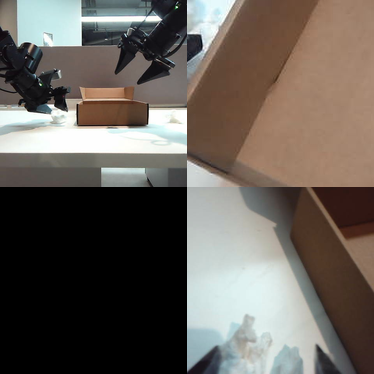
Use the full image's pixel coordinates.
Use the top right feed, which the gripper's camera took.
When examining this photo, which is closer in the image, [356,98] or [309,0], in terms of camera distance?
[356,98]

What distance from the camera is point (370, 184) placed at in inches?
9.25

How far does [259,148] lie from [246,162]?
0.039ft

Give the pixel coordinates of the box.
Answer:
(233, 58)

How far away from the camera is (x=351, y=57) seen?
0.276m

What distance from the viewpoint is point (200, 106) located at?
0.247 metres

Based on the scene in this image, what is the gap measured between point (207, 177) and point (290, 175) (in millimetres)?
62

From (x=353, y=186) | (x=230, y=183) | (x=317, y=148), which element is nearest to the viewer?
(x=353, y=186)

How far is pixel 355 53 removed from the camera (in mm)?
276

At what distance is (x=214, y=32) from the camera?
1.091 feet

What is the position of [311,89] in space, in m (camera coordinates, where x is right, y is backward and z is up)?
(0.020, -0.280, 0.003)

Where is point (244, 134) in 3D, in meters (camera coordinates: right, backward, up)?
(-0.023, -0.284, -0.026)

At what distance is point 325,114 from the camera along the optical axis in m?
0.268

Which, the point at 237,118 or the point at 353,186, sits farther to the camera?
the point at 237,118

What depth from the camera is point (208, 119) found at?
0.835ft

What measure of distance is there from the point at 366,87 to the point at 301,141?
0.172 feet

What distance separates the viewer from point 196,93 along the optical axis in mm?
243

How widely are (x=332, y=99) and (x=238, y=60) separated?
61 millimetres
